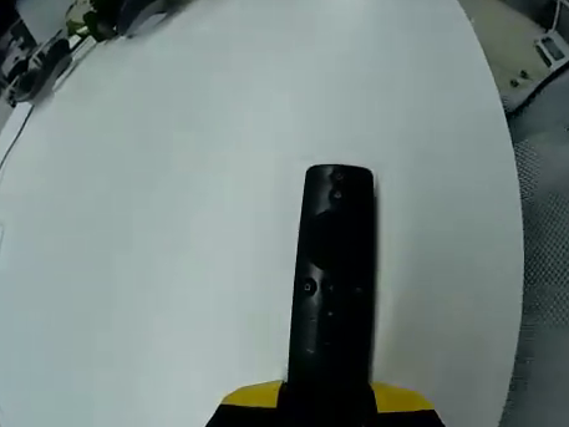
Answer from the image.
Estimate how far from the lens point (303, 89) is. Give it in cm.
18.6

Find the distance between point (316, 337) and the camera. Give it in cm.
10.1

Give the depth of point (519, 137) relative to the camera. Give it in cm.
14.9

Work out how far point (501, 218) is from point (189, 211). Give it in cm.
20.1

